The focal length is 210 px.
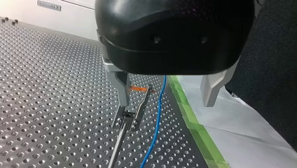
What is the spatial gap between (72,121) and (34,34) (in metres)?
0.445

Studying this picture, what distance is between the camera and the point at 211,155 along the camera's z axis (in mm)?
438

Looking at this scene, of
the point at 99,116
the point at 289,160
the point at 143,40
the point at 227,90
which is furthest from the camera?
the point at 227,90

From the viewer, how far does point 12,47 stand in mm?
567

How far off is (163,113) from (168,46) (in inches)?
17.52

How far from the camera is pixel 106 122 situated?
1.392ft

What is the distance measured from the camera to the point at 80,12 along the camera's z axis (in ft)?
3.874

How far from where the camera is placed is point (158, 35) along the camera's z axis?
0.078m

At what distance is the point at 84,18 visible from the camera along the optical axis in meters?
1.199

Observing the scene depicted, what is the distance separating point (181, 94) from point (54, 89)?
1.167 feet

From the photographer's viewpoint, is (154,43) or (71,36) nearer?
(154,43)

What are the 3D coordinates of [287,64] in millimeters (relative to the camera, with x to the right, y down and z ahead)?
(450, -88, 707)

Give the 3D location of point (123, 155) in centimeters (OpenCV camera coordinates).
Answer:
(-4.6, 11.0, 36.2)

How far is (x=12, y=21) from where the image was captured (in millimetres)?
735

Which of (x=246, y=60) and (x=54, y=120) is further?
(x=246, y=60)

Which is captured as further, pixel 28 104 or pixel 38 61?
pixel 38 61

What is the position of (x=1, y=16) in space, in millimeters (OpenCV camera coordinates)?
(-520, -259, 739)

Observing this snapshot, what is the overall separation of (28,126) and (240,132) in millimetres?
494

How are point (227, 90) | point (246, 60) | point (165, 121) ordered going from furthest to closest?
1. point (227, 90)
2. point (246, 60)
3. point (165, 121)

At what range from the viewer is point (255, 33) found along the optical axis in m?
0.834

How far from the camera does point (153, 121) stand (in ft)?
1.559

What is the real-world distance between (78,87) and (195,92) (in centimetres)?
38.2

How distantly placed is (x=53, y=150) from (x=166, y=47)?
30.8 centimetres
